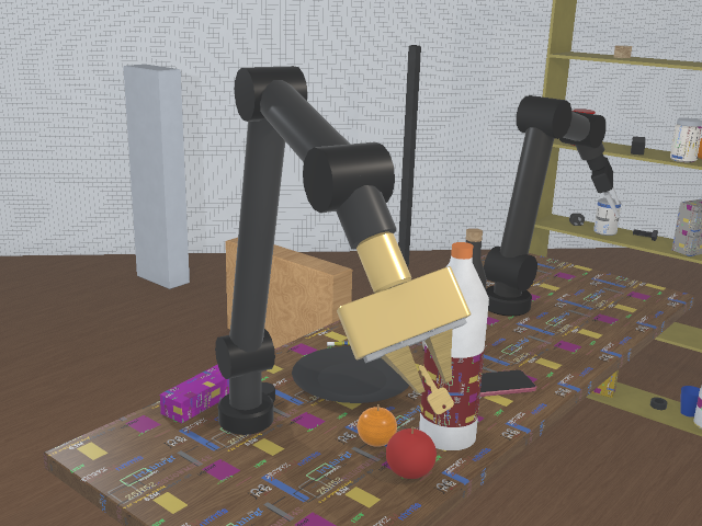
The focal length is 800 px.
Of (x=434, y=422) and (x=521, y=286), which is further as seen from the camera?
(x=521, y=286)

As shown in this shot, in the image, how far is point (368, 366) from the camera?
56.85 inches

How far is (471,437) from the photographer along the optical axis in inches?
47.61

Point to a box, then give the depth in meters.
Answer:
(194, 395), 1.263 meters

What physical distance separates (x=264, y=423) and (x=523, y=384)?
0.462 m

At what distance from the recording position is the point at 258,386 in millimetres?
1227

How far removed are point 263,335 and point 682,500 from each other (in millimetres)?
1562

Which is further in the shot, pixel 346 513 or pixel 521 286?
pixel 521 286

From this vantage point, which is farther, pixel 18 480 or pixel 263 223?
pixel 18 480

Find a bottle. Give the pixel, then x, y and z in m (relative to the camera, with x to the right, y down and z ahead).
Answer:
(465, 363), at (0.165, 0.145, 1.154)

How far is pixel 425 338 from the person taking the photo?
77.8 centimetres

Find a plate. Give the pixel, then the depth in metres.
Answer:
[347, 377], 1.402 metres

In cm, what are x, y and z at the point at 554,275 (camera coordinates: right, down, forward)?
(49.2, 3.1, 193.2)

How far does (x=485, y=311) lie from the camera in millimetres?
1146

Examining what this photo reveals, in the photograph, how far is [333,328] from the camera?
1.607m

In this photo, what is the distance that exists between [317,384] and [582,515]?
1134 mm

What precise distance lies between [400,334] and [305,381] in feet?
2.046

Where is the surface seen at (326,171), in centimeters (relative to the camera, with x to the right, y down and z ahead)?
(-2.4, -8.9, 78.0)

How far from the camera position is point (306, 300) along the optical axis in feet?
9.400

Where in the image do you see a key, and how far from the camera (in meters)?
(437, 395), 0.772 meters

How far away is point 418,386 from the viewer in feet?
2.520
